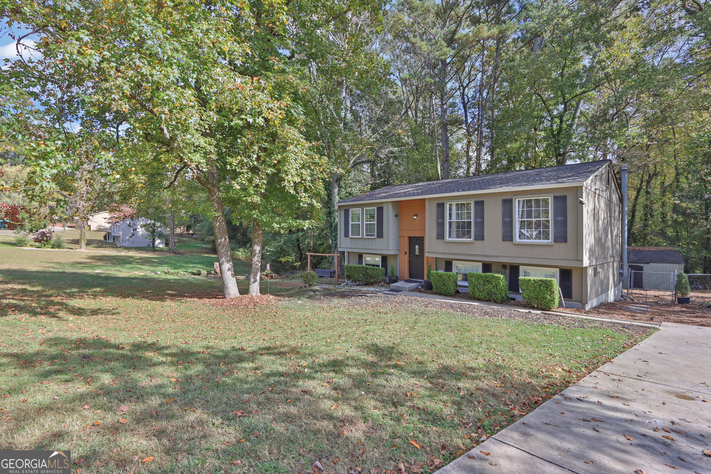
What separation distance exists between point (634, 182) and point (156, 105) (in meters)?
32.9

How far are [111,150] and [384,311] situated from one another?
8205mm

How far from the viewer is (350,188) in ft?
71.4

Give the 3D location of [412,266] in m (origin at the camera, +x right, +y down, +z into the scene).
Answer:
(2.84, 1.48, 15.92)

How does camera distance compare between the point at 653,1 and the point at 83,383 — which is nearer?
the point at 83,383

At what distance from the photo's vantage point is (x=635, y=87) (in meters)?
17.1

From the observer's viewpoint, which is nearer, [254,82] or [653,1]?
[254,82]

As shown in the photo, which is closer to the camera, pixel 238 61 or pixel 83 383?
pixel 83 383

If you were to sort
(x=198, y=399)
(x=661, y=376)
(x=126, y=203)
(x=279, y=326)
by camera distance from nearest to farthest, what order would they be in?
(x=198, y=399), (x=661, y=376), (x=279, y=326), (x=126, y=203)

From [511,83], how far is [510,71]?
0.78 meters

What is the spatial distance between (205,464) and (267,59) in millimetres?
10738

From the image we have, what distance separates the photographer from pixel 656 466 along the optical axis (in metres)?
2.96

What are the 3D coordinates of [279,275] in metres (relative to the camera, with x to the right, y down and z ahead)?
(-5.50, 2.79, 22.97)

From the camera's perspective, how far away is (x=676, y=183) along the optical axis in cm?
2094

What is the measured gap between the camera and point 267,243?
24.5m

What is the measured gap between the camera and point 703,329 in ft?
27.1

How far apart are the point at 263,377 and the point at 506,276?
10.8 meters

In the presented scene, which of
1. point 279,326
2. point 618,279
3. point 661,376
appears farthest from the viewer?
point 618,279

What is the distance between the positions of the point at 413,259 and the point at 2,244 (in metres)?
37.3

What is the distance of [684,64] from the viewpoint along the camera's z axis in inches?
670

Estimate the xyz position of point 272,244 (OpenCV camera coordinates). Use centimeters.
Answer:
(-612, 55, 2325)

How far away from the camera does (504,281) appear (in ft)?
37.6

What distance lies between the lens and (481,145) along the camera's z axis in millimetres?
23812
